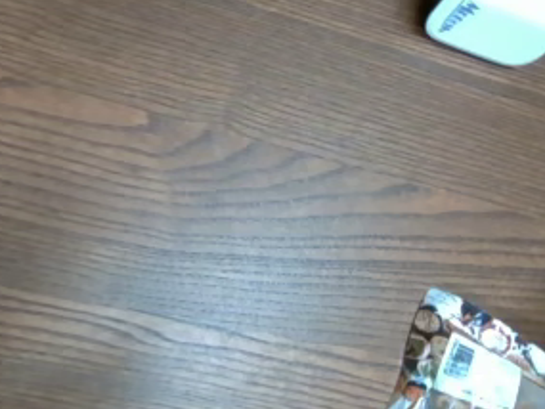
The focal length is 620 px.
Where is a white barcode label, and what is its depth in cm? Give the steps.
Position in the image: (479, 379)
Opposite edges: (470, 401), (490, 351)
Size in pixels = √((490 − 470)² + (401 − 351)²) = 54 px
Actual size ≈ 3.7 cm
Distance = focal length × actual size ÷ size in pixels = 620 × 3.7 ÷ 54 = 42.5 cm
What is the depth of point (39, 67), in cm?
36.8
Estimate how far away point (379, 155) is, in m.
0.420
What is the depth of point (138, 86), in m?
0.382
